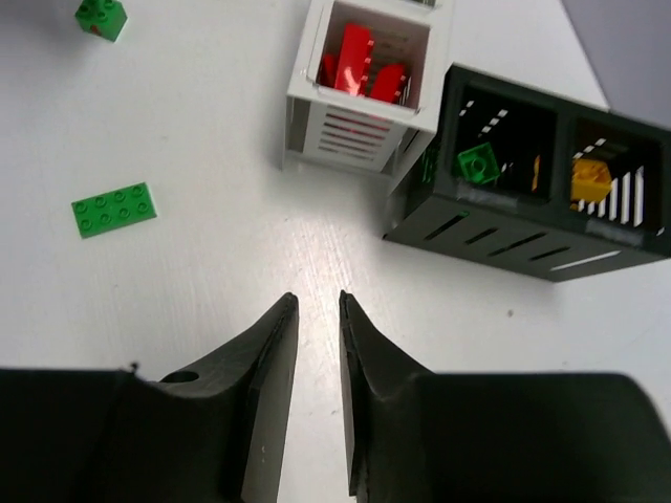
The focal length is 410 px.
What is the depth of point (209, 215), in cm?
38.0
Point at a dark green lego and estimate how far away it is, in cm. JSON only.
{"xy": [124, 206], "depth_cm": 36.1}
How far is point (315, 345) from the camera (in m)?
0.370
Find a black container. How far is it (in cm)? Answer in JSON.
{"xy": [518, 222], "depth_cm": 29.3}
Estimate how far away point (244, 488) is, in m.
0.078
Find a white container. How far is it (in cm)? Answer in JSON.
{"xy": [339, 130], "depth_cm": 32.6}
